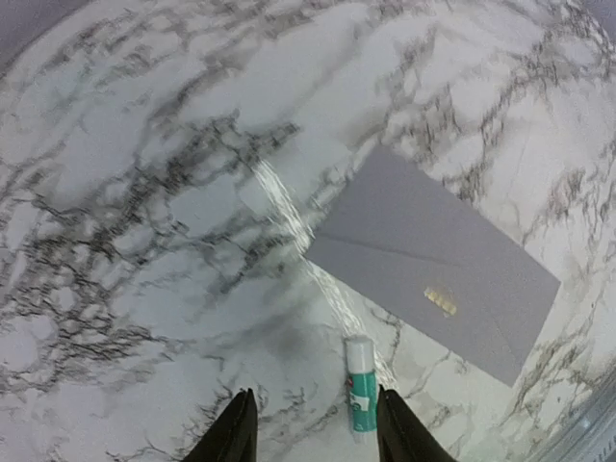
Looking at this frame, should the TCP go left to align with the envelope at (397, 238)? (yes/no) No.
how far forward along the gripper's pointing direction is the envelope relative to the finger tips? 16.0 centimeters.
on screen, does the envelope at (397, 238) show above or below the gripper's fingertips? Above.
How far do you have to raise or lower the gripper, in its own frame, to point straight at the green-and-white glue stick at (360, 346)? Down: 8.0 centimeters.
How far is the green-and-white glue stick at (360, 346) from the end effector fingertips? 14.1 centimeters.
